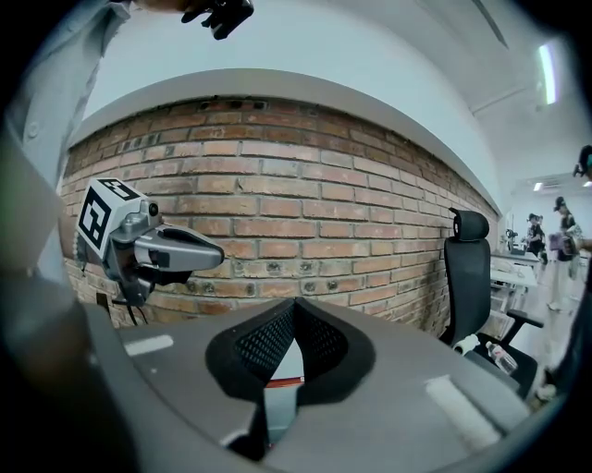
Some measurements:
The camera sees pixel x=209, y=292 at a depth of three hundred forty-eight millimetres.
In camera coordinates, pixel x=210, y=261 has a depth of one hundred fifty-one millimetres.
From the viewpoint of this photo, pixel x=272, y=116 is three hundred seventy-nine millimetres away.
The estimated depth of pixel x=416, y=228 from the camera is five hundred eleven millimetres.
Pixel x=261, y=136 sits three hundred seventy-four millimetres from the camera.
